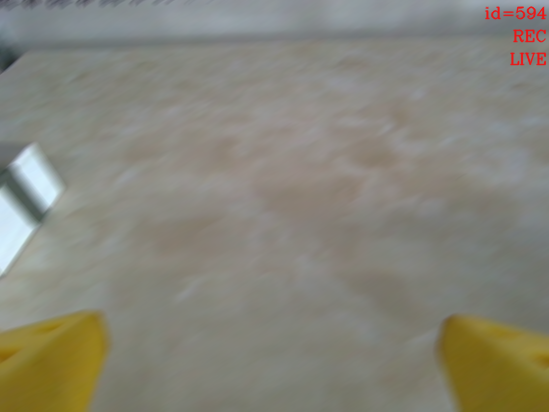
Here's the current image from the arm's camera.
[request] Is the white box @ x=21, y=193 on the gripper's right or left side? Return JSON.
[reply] {"estimate": "left"}
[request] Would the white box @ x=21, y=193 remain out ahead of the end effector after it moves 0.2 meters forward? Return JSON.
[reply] {"estimate": false}
